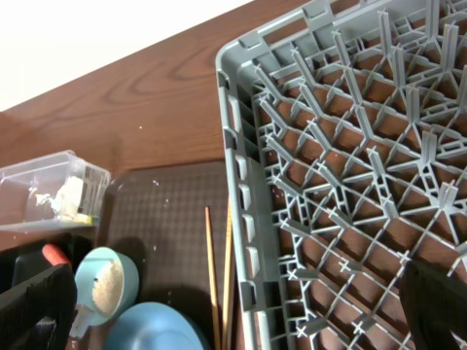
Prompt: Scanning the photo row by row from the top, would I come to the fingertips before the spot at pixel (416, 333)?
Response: Yes

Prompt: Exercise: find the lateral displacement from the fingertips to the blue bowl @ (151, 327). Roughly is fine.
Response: Left by 5 in

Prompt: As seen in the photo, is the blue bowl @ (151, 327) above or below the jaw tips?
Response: Below

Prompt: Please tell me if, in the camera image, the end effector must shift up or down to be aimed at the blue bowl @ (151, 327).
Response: Down

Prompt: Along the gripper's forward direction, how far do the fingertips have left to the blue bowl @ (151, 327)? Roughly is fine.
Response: 10 in

